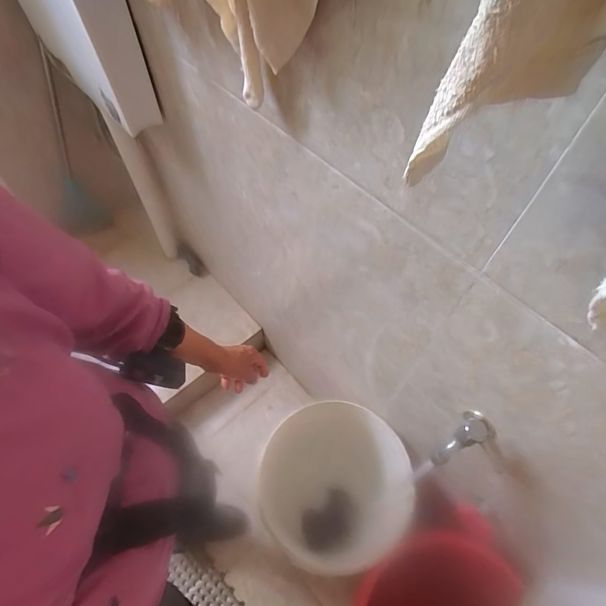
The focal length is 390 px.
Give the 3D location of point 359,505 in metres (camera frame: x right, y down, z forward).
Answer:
(0.140, 0.502, 0.956)

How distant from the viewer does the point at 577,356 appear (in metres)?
0.353

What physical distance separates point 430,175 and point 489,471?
482 millimetres

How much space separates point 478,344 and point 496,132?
0.800 feet

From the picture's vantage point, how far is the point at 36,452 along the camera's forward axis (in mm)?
208

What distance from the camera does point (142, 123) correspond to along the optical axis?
0.753m

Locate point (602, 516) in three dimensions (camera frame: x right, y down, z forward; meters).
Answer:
(0.347, 0.248, 0.447)

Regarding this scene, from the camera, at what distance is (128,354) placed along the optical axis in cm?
42.0

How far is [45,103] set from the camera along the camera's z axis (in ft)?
3.257

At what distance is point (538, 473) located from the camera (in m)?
0.498

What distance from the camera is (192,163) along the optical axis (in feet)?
2.686

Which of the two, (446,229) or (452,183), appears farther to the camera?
(446,229)

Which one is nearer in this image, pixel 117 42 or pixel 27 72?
pixel 117 42

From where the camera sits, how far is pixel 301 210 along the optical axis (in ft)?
1.889

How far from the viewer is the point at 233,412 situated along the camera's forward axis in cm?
118.0

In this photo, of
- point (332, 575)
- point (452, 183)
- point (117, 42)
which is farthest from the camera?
point (332, 575)

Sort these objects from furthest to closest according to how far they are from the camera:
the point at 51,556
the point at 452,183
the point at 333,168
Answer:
the point at 333,168
the point at 452,183
the point at 51,556

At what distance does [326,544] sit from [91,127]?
1.287m

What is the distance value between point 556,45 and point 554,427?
39.8 cm

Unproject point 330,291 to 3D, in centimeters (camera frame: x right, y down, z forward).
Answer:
(4.8, -2.0, 66.5)

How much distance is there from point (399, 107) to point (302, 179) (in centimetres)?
21.3

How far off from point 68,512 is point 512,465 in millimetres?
536

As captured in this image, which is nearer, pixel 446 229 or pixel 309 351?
pixel 446 229
